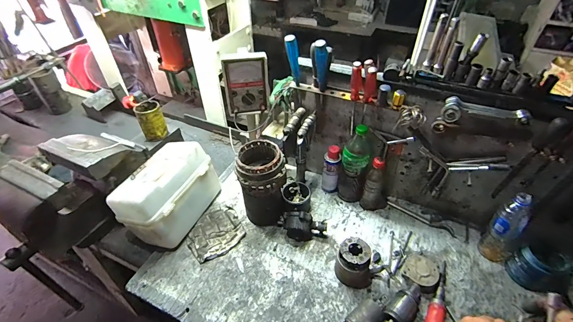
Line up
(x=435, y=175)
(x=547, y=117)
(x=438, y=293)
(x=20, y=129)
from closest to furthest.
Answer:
1. (x=547, y=117)
2. (x=438, y=293)
3. (x=435, y=175)
4. (x=20, y=129)

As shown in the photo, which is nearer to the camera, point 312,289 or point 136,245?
point 312,289

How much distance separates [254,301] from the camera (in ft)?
2.32

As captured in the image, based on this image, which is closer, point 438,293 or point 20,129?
point 438,293

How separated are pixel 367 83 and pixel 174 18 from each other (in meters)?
0.83

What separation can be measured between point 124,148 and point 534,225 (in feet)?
3.67

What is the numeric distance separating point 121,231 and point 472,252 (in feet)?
3.33

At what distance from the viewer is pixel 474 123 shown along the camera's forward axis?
2.133 ft

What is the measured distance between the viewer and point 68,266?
4.964 feet

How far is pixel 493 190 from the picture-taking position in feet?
2.47

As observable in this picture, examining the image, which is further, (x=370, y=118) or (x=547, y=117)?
(x=370, y=118)

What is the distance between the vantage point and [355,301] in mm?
702

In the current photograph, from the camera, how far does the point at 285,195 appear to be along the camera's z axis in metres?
0.89

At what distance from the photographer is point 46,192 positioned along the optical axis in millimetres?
661

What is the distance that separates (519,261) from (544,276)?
52 mm

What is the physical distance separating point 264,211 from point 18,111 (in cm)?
138.7

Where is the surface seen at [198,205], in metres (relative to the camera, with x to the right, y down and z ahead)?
(-0.265, 0.135, 0.875)

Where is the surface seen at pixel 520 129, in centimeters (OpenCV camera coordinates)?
(49.9, -6.8, 61.6)

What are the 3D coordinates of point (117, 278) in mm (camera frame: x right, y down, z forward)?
(-690, 482, 1181)

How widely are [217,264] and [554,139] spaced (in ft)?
2.72

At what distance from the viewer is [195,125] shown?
127.8 cm

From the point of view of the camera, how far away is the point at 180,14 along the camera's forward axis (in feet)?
3.52

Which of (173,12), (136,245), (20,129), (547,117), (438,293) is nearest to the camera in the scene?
(547,117)
